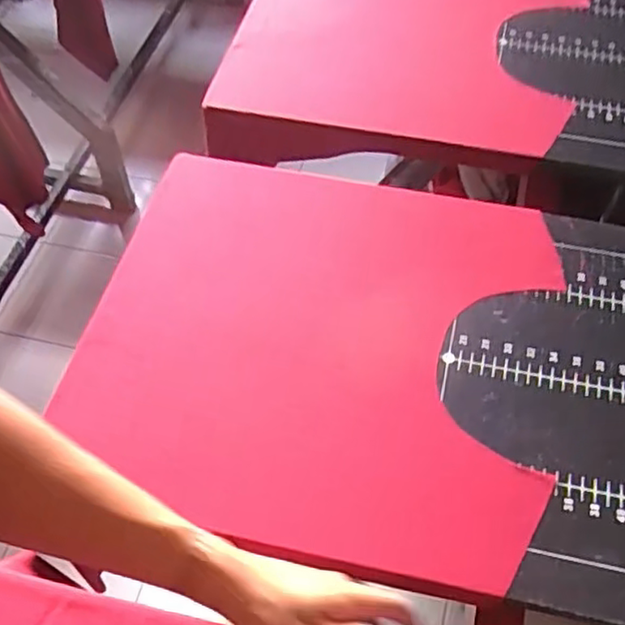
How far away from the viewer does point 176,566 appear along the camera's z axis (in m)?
0.384

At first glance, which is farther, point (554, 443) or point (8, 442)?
point (554, 443)

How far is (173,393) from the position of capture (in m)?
0.566

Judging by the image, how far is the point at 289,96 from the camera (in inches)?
36.14

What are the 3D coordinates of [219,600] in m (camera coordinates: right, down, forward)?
(-0.060, 0.183, 0.386)

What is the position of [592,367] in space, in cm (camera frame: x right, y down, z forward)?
(24.6, 5.1, 56.4)

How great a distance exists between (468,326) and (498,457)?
0.131 m

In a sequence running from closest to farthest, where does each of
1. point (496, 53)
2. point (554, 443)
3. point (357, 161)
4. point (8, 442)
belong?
point (8, 442)
point (554, 443)
point (357, 161)
point (496, 53)

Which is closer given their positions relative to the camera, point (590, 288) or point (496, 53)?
point (590, 288)

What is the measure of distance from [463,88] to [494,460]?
572mm

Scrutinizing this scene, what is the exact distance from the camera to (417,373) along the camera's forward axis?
0.568 meters

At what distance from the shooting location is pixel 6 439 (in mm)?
359

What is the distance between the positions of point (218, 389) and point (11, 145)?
76.9cm

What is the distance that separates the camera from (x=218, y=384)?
0.582 metres

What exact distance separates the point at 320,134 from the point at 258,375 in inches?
13.12

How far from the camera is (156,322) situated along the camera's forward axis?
599mm

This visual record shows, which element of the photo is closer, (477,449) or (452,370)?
(477,449)

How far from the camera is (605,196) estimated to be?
30.42 inches

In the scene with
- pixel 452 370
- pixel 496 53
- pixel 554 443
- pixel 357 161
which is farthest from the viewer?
pixel 496 53

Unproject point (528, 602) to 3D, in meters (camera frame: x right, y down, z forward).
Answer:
(0.155, 0.208, 0.433)

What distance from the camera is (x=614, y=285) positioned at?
621 mm

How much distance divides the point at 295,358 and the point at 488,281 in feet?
0.649

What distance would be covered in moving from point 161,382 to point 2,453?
8.47 inches
